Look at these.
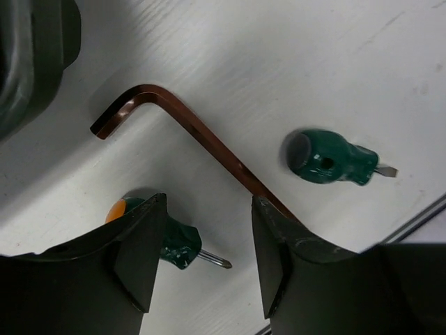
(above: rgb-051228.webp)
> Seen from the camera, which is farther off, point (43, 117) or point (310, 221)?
point (310, 221)
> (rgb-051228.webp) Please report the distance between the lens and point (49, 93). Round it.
0.06 m
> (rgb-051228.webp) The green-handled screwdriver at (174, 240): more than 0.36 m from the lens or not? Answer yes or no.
no
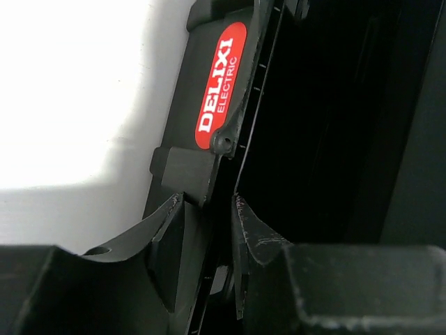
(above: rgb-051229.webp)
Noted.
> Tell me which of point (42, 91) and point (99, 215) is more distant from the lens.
point (99, 215)
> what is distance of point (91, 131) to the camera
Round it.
0.18 m
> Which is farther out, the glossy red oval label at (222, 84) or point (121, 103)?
point (121, 103)
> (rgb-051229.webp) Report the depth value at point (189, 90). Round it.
0.19 m
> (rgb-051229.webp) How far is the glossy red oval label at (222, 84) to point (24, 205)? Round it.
0.14 m
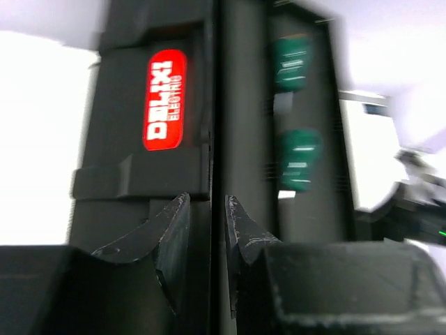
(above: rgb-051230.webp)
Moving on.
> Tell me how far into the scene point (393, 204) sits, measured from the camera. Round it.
0.37 m
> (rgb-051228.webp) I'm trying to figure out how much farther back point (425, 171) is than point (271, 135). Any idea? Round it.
0.04 m
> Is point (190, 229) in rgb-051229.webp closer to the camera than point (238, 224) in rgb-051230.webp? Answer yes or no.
no
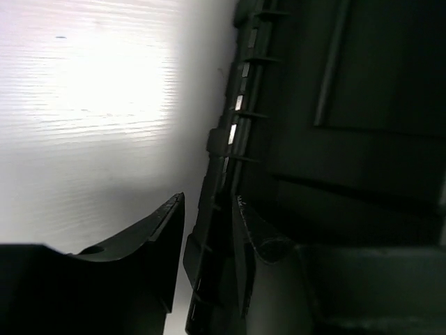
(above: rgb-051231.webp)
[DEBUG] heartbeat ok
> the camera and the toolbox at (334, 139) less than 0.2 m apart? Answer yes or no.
yes
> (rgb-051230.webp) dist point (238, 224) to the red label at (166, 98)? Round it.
0.14 m
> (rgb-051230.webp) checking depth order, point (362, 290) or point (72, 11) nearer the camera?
point (362, 290)
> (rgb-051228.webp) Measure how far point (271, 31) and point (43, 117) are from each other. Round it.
0.14 m
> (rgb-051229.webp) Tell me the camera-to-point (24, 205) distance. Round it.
0.17 m
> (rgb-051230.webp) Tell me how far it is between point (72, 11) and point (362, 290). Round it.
0.46 m
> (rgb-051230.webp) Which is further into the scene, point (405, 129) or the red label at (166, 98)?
point (405, 129)
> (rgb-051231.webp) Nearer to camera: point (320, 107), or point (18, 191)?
point (320, 107)
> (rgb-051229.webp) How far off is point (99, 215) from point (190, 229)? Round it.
0.09 m
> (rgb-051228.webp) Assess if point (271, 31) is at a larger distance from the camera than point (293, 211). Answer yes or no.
no
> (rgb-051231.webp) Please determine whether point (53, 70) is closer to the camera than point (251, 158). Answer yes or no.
no
